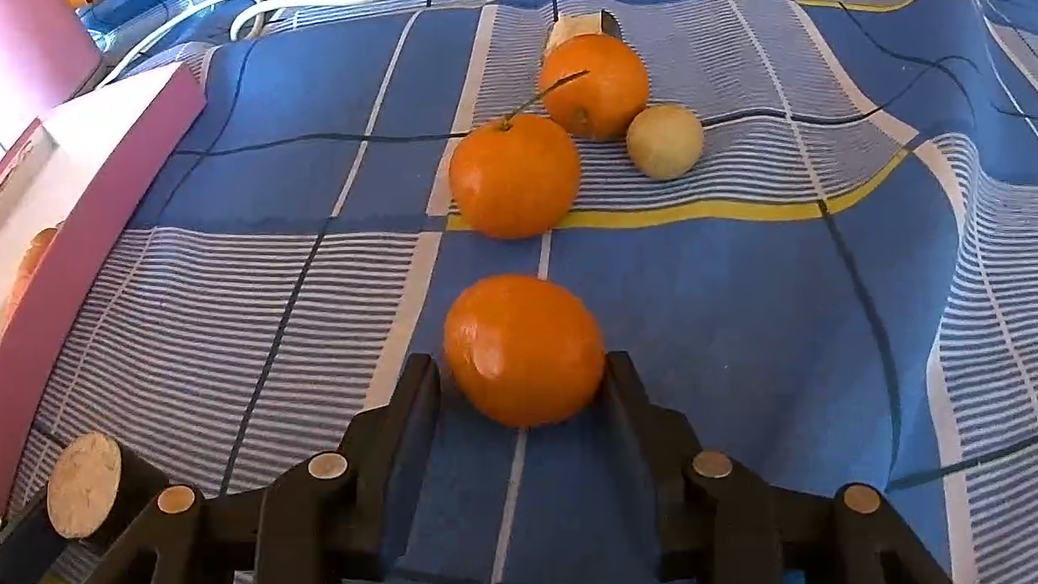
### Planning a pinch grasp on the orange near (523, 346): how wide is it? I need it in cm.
3.4

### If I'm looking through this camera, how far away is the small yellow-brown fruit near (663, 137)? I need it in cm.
16.0

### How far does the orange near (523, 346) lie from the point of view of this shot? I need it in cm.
10.5

